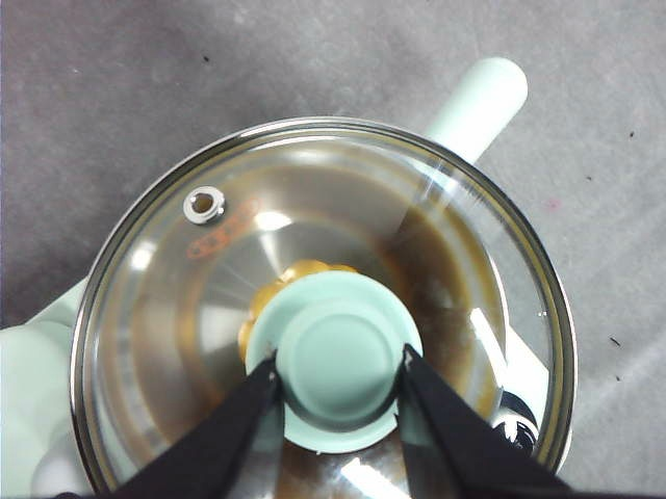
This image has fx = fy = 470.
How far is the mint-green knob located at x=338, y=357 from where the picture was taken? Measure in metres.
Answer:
0.11
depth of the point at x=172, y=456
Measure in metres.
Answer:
0.08
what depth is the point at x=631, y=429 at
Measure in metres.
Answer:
0.34
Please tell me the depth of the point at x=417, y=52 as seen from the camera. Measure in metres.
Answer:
0.36
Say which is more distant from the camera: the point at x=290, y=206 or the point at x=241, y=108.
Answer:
point at x=241, y=108
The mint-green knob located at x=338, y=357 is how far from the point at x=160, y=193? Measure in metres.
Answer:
0.08
